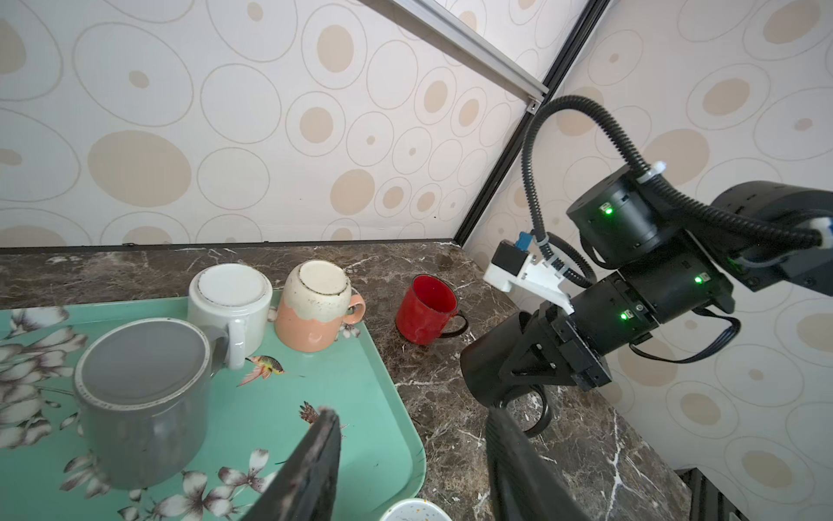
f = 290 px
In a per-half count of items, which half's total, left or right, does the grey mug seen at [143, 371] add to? left
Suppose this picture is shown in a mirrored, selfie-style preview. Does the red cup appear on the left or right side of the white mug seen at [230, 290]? left
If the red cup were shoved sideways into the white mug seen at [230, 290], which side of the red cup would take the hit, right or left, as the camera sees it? left
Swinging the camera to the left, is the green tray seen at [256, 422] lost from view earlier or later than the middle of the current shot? later
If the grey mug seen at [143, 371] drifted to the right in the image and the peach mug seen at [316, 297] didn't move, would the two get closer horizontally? yes
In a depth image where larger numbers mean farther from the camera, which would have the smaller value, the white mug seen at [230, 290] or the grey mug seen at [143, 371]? the grey mug
